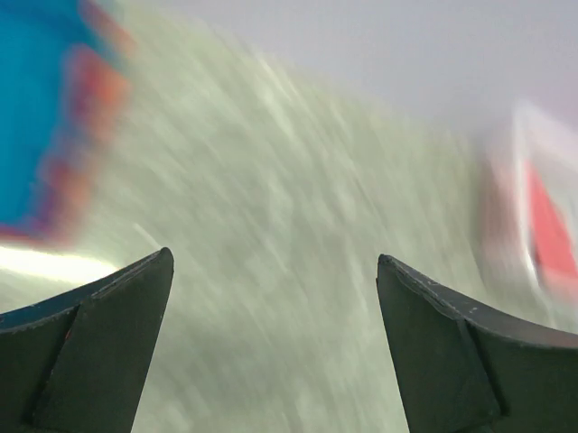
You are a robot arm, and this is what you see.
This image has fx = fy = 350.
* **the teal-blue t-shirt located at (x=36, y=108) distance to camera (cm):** 33.7
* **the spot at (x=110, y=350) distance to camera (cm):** 9.8
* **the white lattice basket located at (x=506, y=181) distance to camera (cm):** 52.1
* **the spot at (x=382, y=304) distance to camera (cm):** 14.2
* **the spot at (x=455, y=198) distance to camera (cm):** 58.6
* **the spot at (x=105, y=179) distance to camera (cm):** 35.2
